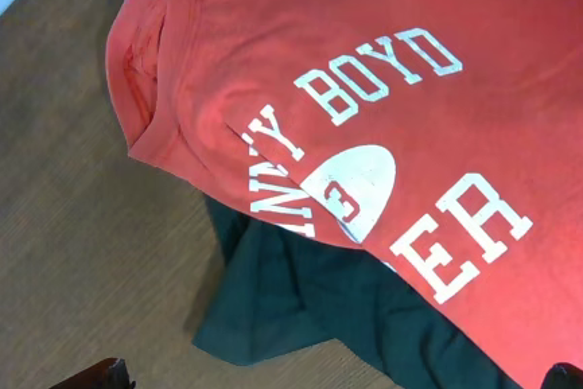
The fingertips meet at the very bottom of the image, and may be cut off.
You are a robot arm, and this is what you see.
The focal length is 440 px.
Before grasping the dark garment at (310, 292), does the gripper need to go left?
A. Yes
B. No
A.
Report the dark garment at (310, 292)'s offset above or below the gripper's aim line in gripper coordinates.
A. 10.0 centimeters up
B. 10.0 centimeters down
B.
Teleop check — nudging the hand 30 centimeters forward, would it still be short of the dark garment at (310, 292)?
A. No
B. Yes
A.
